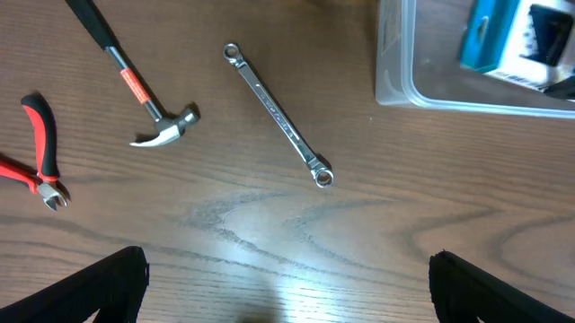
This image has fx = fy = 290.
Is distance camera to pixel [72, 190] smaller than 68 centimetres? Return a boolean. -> true
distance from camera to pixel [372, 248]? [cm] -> 29.9 centimetres
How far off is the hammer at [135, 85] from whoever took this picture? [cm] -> 27.1 centimetres
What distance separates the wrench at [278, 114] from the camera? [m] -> 0.283 metres
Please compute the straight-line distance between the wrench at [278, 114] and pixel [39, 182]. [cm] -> 24.0 centimetres
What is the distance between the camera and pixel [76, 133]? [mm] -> 281 millimetres
